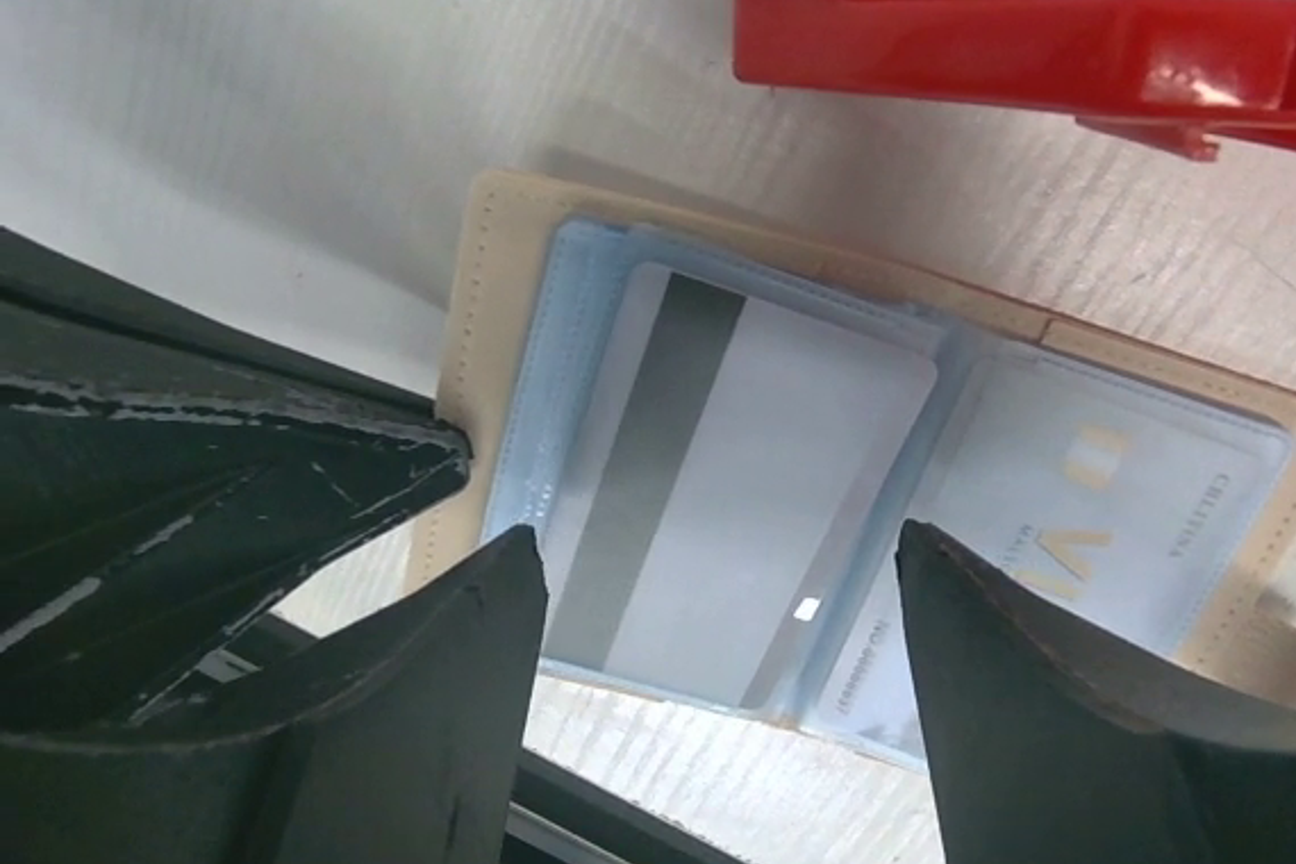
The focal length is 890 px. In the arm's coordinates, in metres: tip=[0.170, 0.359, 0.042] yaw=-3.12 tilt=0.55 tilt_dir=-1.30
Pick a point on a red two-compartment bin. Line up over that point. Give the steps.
Red two-compartment bin: pixel (851, 5)
Spot straight below the gripper: (736, 501)
Gap right in the image ~ 0.019 m
Gap up in the image ~ 0.080 m
Image right, in the arm's axes = (cos(yaw), sin(yaw)) = (cos(-3.12), sin(-3.12)) = (-1.000, -0.022)
Image up, in the arm's axes = (-sin(yaw), cos(yaw)) = (0.022, -1.000)
Move = gap right * image right + gap up * image up = 0.019 * (-1.000, -0.022) + 0.080 * (0.022, -1.000) = (-0.017, -0.080) m
New position = tip + move = (0.170, 0.359) + (-0.017, -0.080) = (0.153, 0.279) m
Length of the move = sqrt((-0.017)**2 + (-0.080)**2) = 0.082 m
Lined up to begin with (within 0.02 m)? 0.082 >= 0.02, so no
